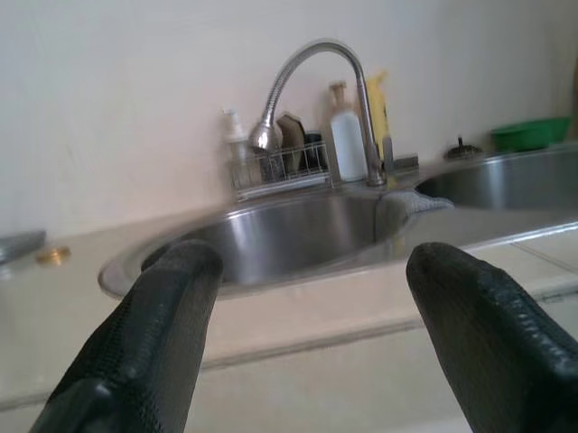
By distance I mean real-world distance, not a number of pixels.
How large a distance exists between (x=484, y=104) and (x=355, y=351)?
75.2cm

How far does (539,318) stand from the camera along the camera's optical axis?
0.203 feet

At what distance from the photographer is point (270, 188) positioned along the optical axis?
694 millimetres

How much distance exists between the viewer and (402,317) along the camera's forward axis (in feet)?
0.726

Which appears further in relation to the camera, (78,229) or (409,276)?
(78,229)

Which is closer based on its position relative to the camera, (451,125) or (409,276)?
(409,276)

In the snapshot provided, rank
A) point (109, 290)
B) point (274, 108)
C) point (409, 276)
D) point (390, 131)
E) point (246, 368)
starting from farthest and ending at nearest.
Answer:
point (390, 131) → point (274, 108) → point (109, 290) → point (246, 368) → point (409, 276)

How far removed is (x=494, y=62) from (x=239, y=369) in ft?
2.789

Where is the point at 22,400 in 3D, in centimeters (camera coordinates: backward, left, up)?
(-22.1, 16.2, -11.2)

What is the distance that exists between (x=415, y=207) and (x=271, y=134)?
0.216 meters

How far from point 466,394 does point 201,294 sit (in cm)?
6.0

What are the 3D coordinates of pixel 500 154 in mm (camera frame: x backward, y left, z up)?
(-701, -404, 116)

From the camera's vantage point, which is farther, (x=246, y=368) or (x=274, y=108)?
(x=274, y=108)

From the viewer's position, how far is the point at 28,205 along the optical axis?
0.768 meters

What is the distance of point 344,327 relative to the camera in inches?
8.77

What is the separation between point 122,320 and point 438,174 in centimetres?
66.8

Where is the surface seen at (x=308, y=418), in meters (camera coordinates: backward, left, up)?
(-0.232, -0.011, -0.129)

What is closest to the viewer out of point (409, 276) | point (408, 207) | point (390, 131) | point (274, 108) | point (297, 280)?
point (409, 276)

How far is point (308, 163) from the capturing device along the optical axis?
2.289 feet

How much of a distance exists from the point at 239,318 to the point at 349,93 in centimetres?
56.2

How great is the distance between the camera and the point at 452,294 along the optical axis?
0.079 metres

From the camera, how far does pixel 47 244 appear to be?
29.27 inches

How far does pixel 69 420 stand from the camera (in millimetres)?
52
